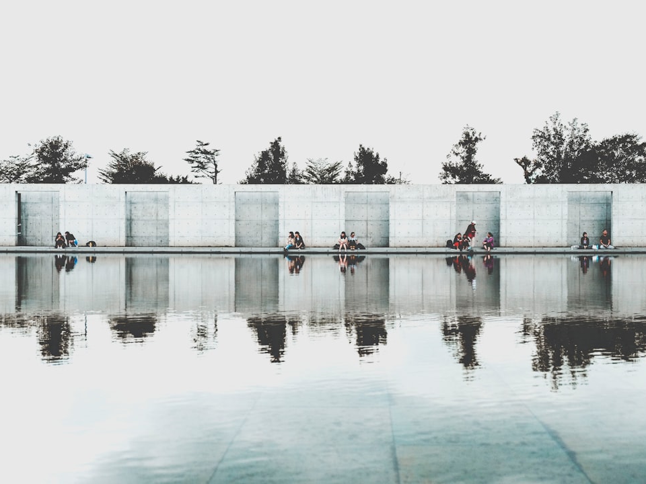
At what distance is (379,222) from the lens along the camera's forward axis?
40599 millimetres

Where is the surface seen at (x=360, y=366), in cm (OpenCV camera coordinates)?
(36, 121, 692)

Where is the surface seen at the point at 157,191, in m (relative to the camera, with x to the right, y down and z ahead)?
(-9.53, -2.88, 40.99)

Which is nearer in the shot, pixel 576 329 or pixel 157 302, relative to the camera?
pixel 576 329

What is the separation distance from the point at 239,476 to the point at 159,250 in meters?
32.5

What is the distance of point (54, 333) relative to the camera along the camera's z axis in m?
9.15

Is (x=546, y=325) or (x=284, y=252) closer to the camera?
(x=546, y=325)

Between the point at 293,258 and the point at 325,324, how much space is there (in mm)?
21012

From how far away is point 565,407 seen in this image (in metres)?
5.27

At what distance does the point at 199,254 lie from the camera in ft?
113

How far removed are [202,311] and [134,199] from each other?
3119 cm

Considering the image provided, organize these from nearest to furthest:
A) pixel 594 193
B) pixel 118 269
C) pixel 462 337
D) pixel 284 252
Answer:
pixel 462 337 → pixel 118 269 → pixel 284 252 → pixel 594 193

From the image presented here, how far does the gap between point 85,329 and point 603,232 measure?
34.8 metres

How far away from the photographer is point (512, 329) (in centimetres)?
942

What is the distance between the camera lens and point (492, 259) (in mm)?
29784

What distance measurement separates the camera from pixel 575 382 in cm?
619

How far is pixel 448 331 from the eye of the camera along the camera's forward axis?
925 centimetres

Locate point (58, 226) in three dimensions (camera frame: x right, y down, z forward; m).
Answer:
(-15.15, -0.87, 40.85)

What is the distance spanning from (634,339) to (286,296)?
6.88m

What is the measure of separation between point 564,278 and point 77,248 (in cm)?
2588

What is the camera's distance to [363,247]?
122 feet

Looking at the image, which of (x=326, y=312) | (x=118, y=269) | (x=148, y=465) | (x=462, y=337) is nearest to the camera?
(x=148, y=465)

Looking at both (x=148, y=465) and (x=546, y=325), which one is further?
(x=546, y=325)
